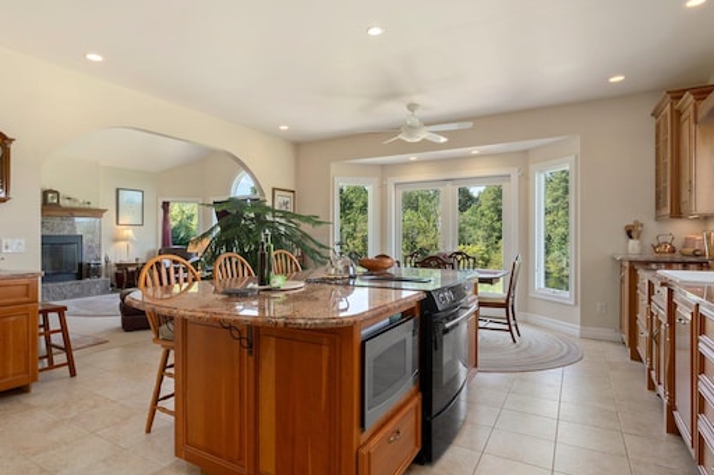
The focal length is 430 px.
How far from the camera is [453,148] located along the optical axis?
19.2 ft

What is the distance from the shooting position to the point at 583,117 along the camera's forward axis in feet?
16.7

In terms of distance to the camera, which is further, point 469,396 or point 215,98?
point 215,98

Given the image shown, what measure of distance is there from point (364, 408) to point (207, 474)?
3.29ft

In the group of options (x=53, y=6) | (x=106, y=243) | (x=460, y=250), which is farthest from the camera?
(x=106, y=243)

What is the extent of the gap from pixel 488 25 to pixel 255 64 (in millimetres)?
1968

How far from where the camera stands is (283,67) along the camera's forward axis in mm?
3886

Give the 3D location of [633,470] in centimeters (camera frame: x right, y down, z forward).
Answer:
(138, 117, 231)

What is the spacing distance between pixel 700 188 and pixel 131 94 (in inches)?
210

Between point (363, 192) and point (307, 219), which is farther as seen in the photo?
point (363, 192)

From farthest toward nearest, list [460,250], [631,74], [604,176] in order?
1. [460,250]
2. [604,176]
3. [631,74]

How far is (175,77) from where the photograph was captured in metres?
4.00

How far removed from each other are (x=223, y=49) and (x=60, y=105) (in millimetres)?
1623

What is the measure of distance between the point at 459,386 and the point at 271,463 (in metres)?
1.35

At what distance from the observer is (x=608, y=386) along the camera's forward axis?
3538 millimetres

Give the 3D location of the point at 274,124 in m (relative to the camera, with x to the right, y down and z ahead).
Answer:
(-1.16, -1.57, 5.87)

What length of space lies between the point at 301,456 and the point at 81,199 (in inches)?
345

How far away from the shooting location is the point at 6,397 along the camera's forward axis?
2.95 m

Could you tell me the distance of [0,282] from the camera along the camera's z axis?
283 cm

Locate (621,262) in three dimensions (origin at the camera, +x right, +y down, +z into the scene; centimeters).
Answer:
(277, 26, 479)

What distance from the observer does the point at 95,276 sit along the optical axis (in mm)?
8532

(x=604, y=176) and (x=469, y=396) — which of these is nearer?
(x=469, y=396)

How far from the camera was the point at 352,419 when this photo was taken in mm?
1613
